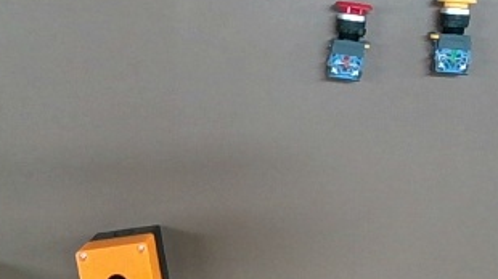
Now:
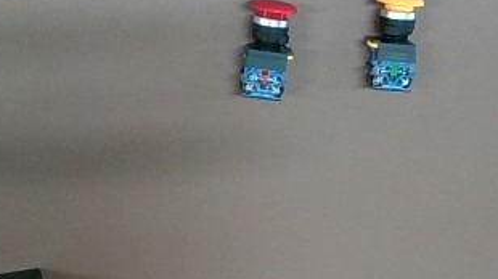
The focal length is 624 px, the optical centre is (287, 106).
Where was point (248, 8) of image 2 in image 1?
[333, 9]
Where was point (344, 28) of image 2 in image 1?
[411, 25]
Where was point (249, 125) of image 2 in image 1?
[333, 106]
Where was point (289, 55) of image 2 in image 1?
[366, 44]
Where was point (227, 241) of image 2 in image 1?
[313, 206]
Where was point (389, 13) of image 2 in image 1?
[448, 10]
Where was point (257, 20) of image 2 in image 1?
[341, 16]
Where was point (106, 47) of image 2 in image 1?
[221, 40]
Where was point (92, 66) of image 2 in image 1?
[209, 55]
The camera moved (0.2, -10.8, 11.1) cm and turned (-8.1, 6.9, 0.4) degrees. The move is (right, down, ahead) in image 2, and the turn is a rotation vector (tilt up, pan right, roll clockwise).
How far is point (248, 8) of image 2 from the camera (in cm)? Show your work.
Same point in image 1: (333, 9)
Lens distortion: small
Corrected for the turn = (333, 9) rotated by (8.1, -6.9, -0.4) degrees = (257, -84)
Disparity in y = -84 - 8 = -92 px
Pixels from centre = -84 - 106 = -190 px
Depth = (focal length · move down - pixels from centre · move ahead) / disparity = (624 · (-10.8) - (-190) · 11.1) / (-92) = (-6739.2 - (-2109)) / (-92) = -4630.2 / (-92) = 50.3 cm
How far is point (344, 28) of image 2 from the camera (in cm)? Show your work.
Same point in image 1: (411, 25)
Lens distortion: small
Corrected for the turn = (411, 25) rotated by (8.1, -6.9, -0.4) degrees = (336, -66)
Disparity in y = -66 - 28 = -94 px
Pixels from centre = -66 - 106 = -172 px
Depth = (focal length · move down - pixels from centre · move ahead) / disparity = (624 · (-10.8) - (-172) · 11.1) / (-94) = (-6739.2 - (-1909.2)) / (-94) = -4830 / (-94) = 51.4 cm
